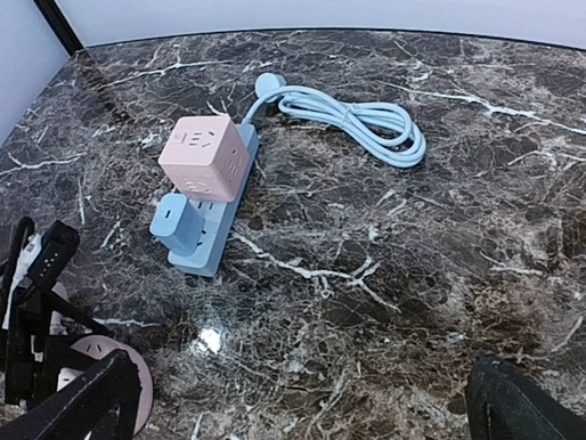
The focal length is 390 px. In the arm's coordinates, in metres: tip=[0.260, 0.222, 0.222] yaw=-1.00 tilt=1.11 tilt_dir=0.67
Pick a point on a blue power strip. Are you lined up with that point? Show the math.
Blue power strip: pixel (220, 229)
Where the gripper would land if it went straight down: (359, 415)
Error right in the image ≈ -0.118 m
Error up in the image ≈ 0.168 m
Image right, in the arm's axes = (cos(yaw), sin(yaw)) = (cos(-1.00), sin(-1.00)) = (0.540, -0.841)
Image up, in the arm's axes = (-sin(yaw), cos(yaw)) = (0.841, 0.540)
Move = error right * image right + error up * image up = -0.118 * (0.540, -0.841) + 0.168 * (0.841, 0.540) = (0.078, 0.190) m
New position = tip + move = (0.260, 0.222) + (0.078, 0.190) = (0.338, 0.412) m
Length of the move = sqrt(0.078^2 + 0.190^2) = 0.205 m
Lined up (within 0.02 m)? 0.205 >= 0.02, so no
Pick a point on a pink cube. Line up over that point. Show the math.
Pink cube: pixel (201, 153)
Where the gripper would land if it went straight down: (359, 415)
Error right in the image ≈ -0.117 m
Error up in the image ≈ 0.208 m
Image right, in the arm's axes = (cos(yaw), sin(yaw)) = (cos(-1.00), sin(-1.00)) = (0.540, -0.841)
Image up, in the arm's axes = (-sin(yaw), cos(yaw)) = (0.841, 0.540)
Move = error right * image right + error up * image up = -0.117 * (0.540, -0.841) + 0.208 * (0.841, 0.540) = (0.112, 0.211) m
New position = tip + move = (0.260, 0.222) + (0.112, 0.211) = (0.372, 0.433) m
Length of the move = sqrt(0.112^2 + 0.211^2) = 0.239 m
Lined up before moving (within 0.02 m)? 0.239 >= 0.02, so no
